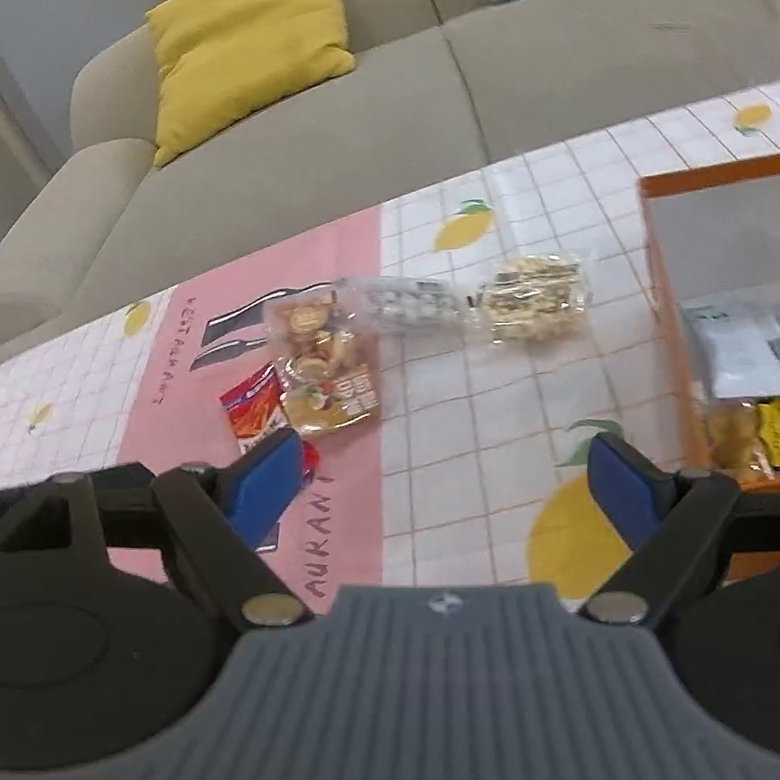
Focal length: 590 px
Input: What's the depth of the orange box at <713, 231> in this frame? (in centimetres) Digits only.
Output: 36
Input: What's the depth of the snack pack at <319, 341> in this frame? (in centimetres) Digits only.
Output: 44
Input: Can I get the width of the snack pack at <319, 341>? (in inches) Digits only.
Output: 3
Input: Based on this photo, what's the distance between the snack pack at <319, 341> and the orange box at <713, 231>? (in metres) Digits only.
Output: 0.30
